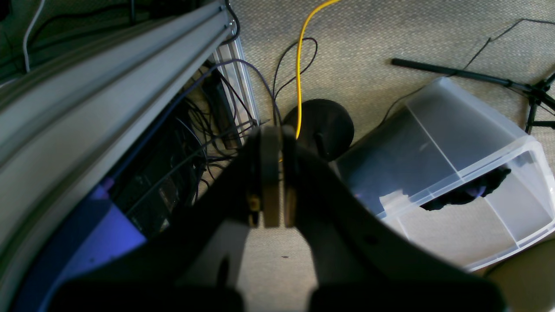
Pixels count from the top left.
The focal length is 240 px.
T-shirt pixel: No T-shirt visible.
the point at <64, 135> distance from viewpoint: 13 cm.
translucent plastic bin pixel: <459, 173>
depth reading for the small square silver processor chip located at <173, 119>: Not found.
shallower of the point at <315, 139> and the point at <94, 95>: The point at <94, 95>.
